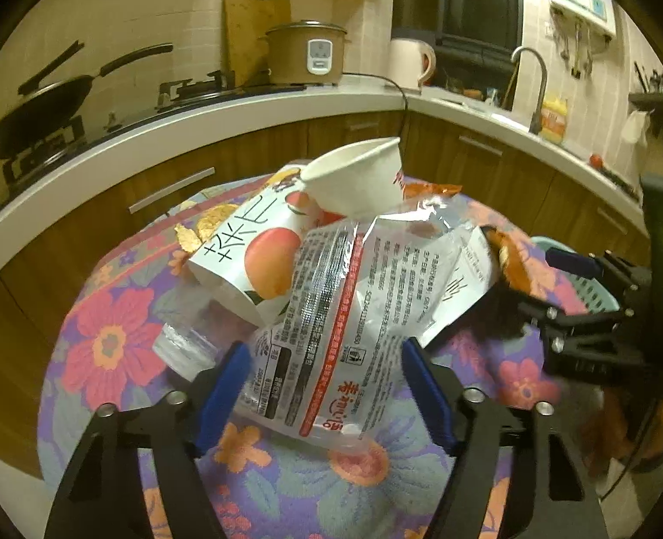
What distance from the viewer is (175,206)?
31.4 centimetres

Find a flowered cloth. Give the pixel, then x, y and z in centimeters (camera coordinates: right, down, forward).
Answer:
(111,336), at (-18.8, 5.6, 16.3)

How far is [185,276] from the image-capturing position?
0.217 m

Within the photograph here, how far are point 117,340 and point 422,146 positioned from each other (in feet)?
2.986

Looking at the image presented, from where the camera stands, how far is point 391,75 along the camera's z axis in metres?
0.824

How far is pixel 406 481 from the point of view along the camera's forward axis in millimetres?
110

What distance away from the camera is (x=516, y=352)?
0.170 m

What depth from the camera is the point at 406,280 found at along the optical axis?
0.333 ft

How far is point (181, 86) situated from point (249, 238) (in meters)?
0.623

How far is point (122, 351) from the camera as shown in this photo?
156mm

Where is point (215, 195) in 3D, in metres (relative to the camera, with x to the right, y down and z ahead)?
(-0.158, -0.102, 0.328)

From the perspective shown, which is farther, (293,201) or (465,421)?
(293,201)

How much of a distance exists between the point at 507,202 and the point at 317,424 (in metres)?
0.856

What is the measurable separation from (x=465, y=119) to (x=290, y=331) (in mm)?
819

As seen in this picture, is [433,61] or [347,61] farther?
[347,61]

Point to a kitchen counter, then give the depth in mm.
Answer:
(197, 120), 288 mm

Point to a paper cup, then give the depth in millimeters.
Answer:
[357,177], 138 millimeters

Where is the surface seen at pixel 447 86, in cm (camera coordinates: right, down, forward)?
(60.4, -95.0, 103.0)

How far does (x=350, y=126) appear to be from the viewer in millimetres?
577

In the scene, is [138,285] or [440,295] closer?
[440,295]
